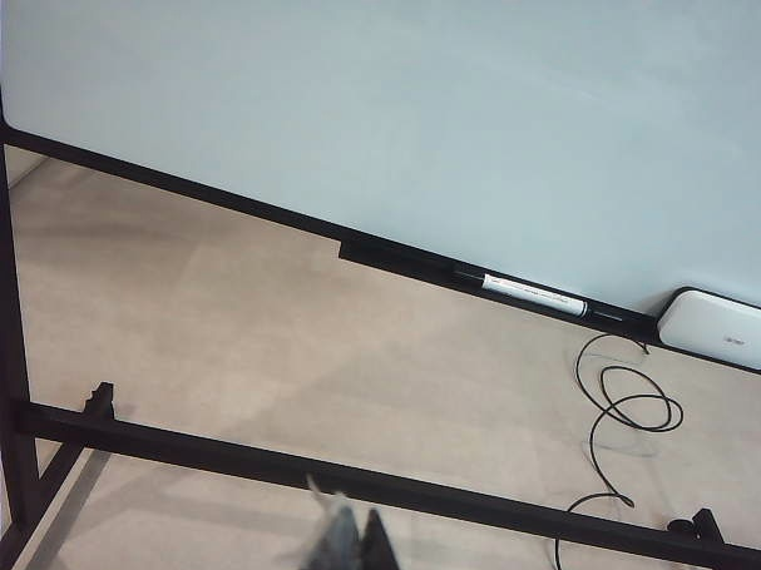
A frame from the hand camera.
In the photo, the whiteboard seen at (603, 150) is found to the right of the gripper.
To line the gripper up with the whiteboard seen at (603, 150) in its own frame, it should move 16.5 cm to the right and 4.1 cm down.
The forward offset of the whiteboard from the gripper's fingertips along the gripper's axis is 41.4 cm.
